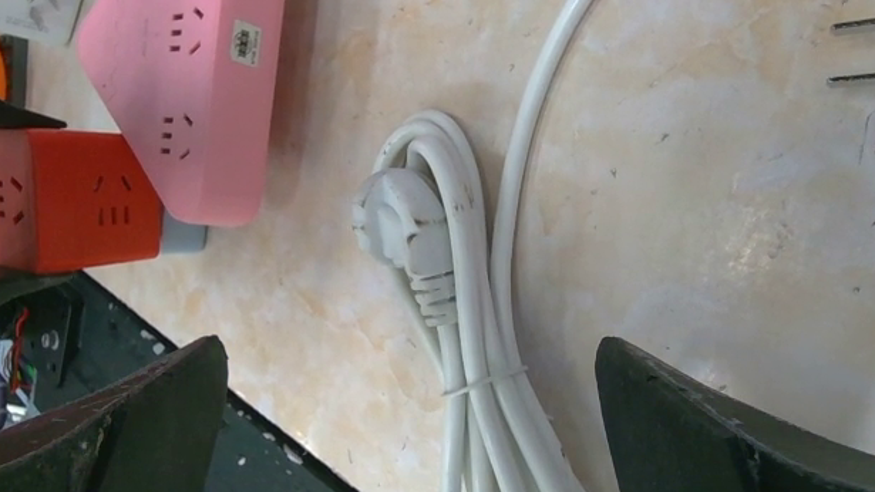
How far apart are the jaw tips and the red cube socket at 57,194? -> 7.4 inches
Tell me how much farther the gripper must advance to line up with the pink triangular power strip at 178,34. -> 6.2 inches
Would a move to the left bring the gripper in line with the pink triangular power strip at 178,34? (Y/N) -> Y
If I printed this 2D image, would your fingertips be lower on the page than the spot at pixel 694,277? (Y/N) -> Y
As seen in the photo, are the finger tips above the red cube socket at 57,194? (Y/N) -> N
